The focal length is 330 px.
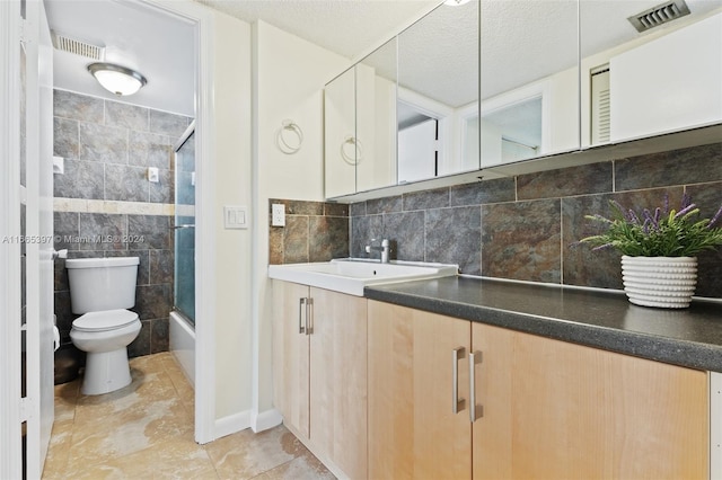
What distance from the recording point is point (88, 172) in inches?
102

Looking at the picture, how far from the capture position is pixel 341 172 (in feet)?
6.63

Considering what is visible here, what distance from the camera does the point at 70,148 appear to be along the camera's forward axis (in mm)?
2525

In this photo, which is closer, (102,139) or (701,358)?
(701,358)

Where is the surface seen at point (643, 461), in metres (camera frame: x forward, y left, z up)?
(0.58, -0.50, -0.39)

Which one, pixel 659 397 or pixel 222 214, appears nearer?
pixel 659 397

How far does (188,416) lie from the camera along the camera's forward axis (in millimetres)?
1862

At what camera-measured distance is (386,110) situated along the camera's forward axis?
5.96ft

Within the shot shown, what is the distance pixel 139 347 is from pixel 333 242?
201cm

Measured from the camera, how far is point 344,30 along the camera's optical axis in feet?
6.04

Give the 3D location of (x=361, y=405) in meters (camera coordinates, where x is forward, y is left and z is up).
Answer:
(1.17, 0.00, -0.59)

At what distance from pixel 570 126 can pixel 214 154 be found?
155 centimetres

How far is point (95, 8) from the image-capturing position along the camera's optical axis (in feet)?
5.45

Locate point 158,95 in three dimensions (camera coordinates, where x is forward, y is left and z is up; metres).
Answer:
(2.63, 1.62, 1.16)

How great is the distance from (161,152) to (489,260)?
288 cm

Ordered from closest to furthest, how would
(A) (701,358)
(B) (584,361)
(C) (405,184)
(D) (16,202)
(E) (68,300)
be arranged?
(A) (701,358) → (B) (584,361) → (D) (16,202) → (C) (405,184) → (E) (68,300)

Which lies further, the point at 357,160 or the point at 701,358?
the point at 357,160

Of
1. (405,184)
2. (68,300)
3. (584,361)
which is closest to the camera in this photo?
(584,361)

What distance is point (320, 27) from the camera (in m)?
1.82

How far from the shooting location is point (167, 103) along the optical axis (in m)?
2.77

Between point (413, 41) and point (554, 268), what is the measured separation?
1.26 m

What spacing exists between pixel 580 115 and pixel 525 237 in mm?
467

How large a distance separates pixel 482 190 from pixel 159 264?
2709 millimetres
